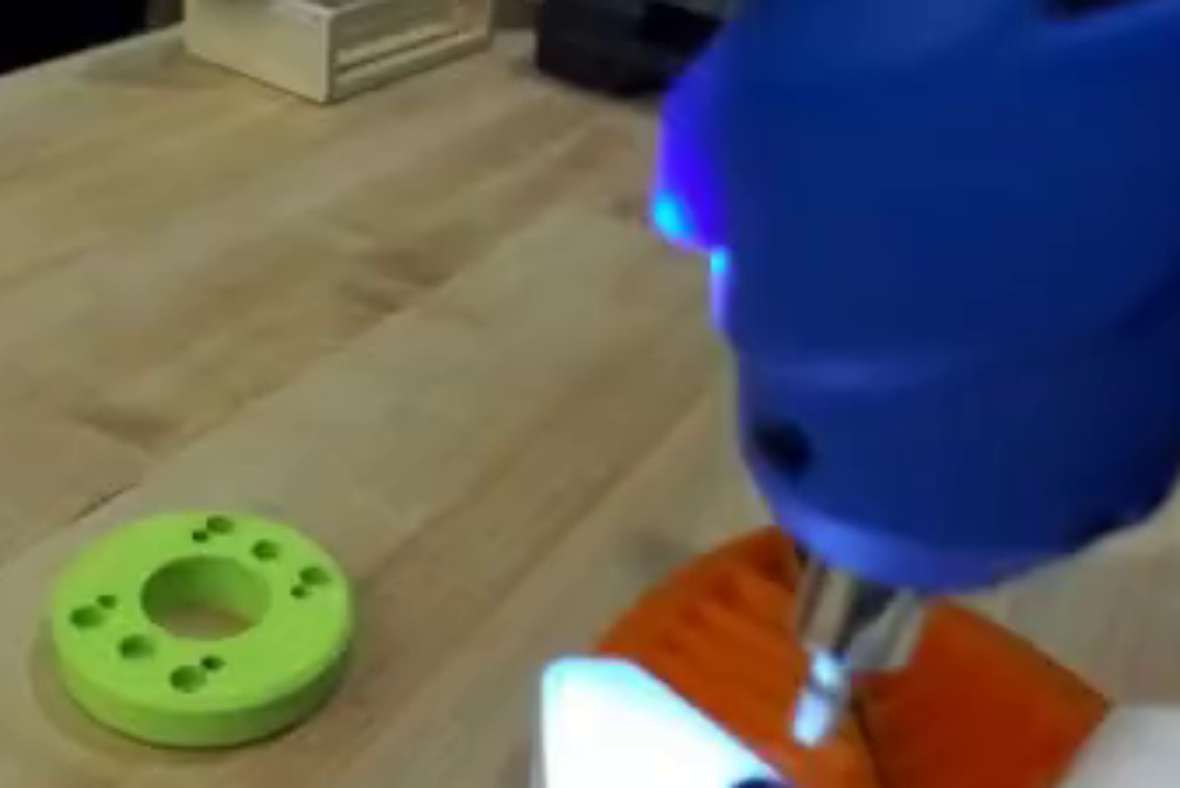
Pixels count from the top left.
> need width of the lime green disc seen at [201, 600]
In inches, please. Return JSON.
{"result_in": 3.4}
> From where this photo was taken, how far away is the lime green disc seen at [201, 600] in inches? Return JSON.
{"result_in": 15.7}
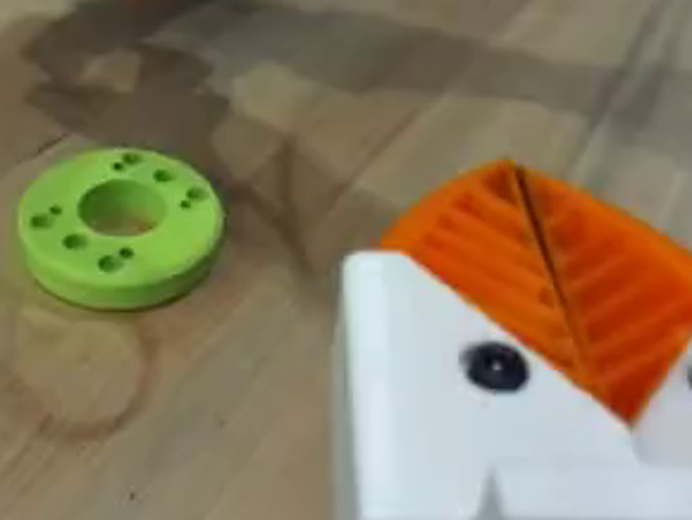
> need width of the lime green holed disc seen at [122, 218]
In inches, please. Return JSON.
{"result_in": 3.4}
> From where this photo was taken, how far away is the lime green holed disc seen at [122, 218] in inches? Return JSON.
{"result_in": 15.7}
